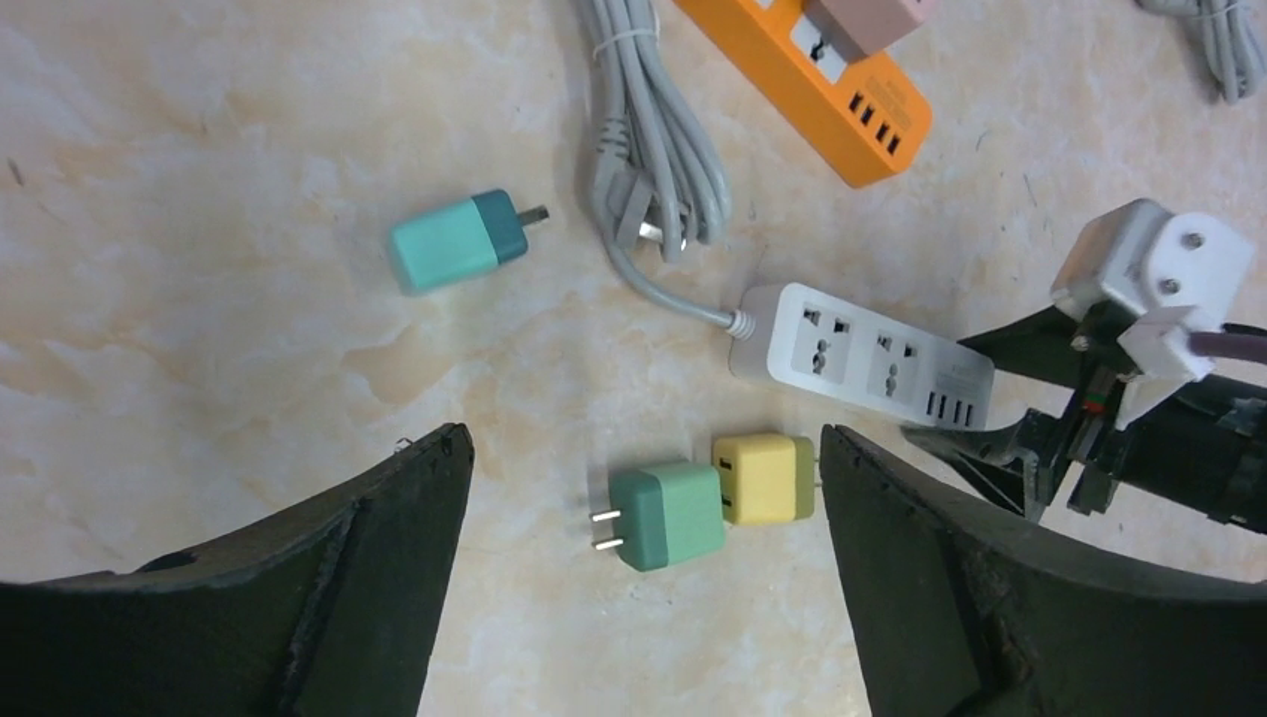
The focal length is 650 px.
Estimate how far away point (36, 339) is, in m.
0.21
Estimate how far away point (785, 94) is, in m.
0.33
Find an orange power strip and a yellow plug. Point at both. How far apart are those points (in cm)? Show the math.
Orange power strip: pixel (846, 97), depth ≈ 32.0 cm
Yellow plug: pixel (762, 462), depth ≈ 30.5 cm
Gap in the image plane ≈ 18.5 cm
Depth gap = 32.0 − 30.5 = 1.5 cm
Distance = √(gap in the image plane² + depth gap²) = √(18.5² + 1.5²) = 18.6 cm
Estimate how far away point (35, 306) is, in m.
0.21
